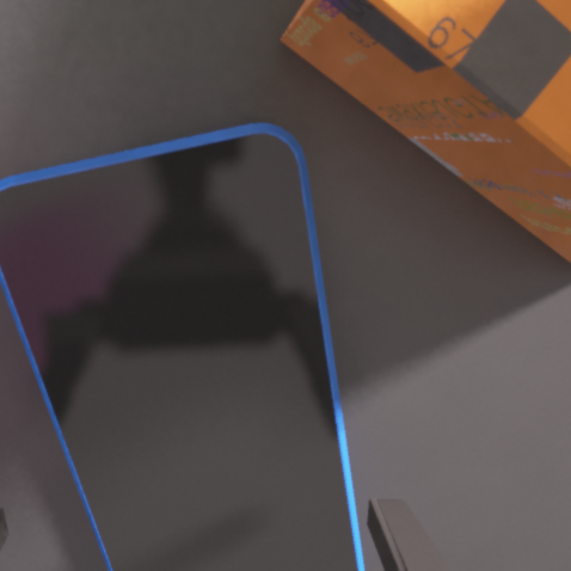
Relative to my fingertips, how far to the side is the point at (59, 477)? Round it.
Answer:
left: 4 cm
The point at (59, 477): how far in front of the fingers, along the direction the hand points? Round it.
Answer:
2 cm
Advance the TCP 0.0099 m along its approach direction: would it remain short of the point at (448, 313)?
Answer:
yes
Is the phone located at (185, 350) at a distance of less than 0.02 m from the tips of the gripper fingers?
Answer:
no
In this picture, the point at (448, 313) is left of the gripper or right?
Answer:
right
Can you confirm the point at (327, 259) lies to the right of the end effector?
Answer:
yes
